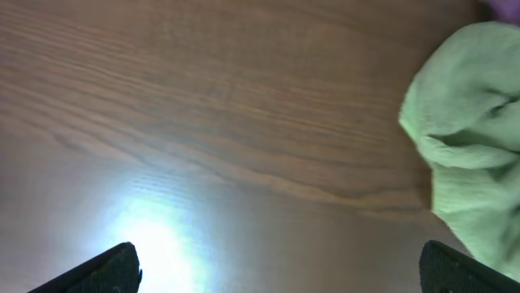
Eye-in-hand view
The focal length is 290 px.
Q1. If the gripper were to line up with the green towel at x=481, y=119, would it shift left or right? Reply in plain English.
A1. The answer is right.

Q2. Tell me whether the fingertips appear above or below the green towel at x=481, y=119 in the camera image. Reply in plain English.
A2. The fingertips appear below the green towel at x=481, y=119 in the camera image.

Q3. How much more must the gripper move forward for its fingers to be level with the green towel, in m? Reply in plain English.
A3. Around 0.206 m forward.

